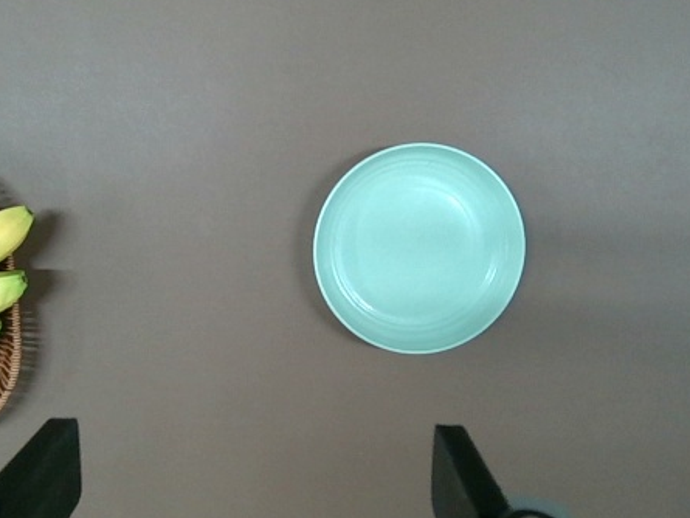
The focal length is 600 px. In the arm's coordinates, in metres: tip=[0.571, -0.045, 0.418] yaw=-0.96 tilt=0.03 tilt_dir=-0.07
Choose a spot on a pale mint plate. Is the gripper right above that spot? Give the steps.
Pale mint plate: at (419, 248)
Spot straight below the gripper: (277, 267)
Gap right in the picture ≈ 0.137 m
Gap up in the picture ≈ 0.015 m
Picture right, in the arm's axes = (cos(yaw), sin(yaw)) = (cos(-0.96), sin(-0.96)) = (0.574, -0.819)
Picture up, in the arm's axes = (-sin(yaw), cos(yaw)) = (0.819, 0.574)
Move = gap right × picture right + gap up × picture up = 0.137 × (0.574, -0.819) + 0.015 × (0.819, 0.574) = (0.091, -0.104) m
Goal = tip + move = (0.571, -0.045) + (0.091, -0.104) = (0.662, -0.149) m
Distance to move = √(0.091² + (-0.104)²) = 0.138 m
Lined up (within 0.02 m)? 0.138 ≥ 0.02, so no
